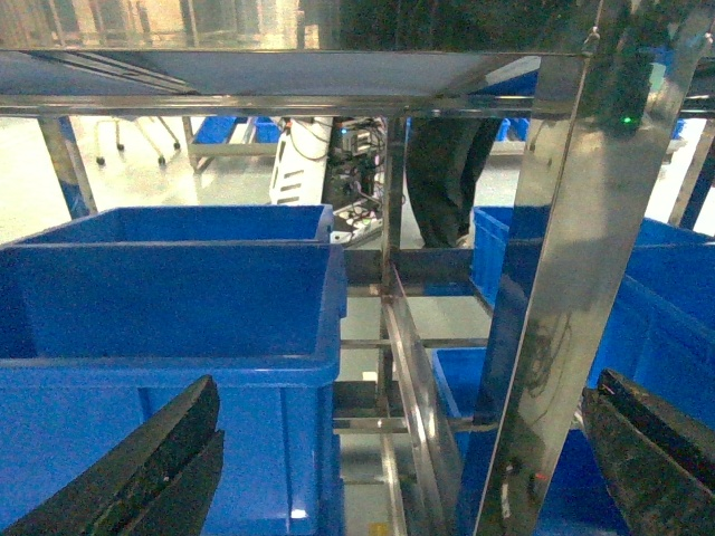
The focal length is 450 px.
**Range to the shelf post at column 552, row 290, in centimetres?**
18.9

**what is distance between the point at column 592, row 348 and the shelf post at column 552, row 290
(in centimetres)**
3.8

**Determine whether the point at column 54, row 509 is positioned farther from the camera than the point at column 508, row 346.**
nope

